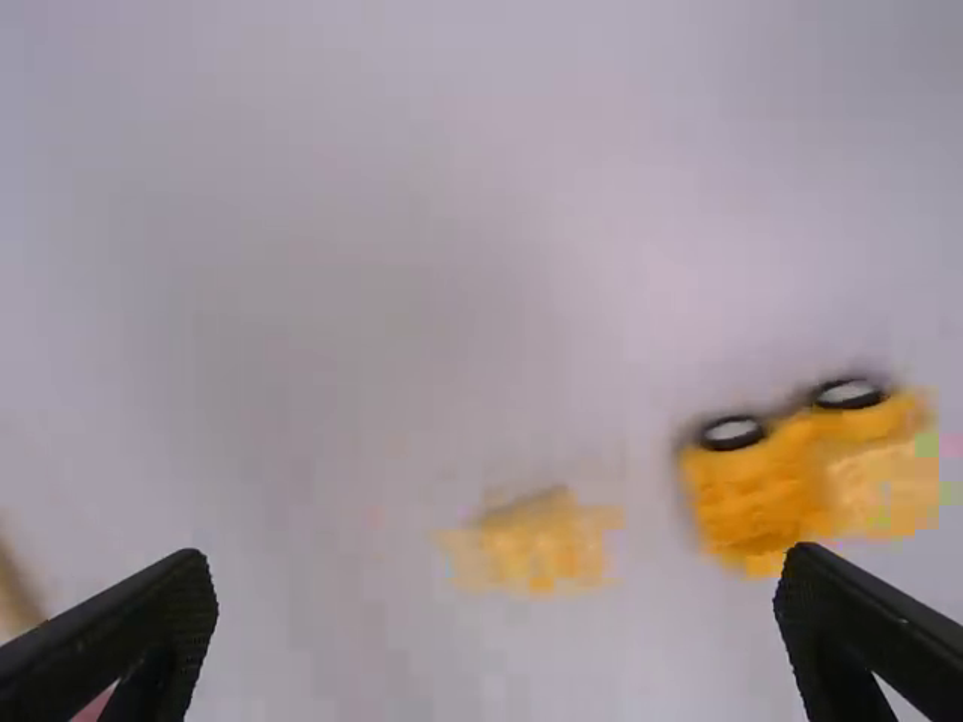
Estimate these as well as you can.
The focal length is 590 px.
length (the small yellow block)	7.5 centimeters
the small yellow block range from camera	23.8 centimeters
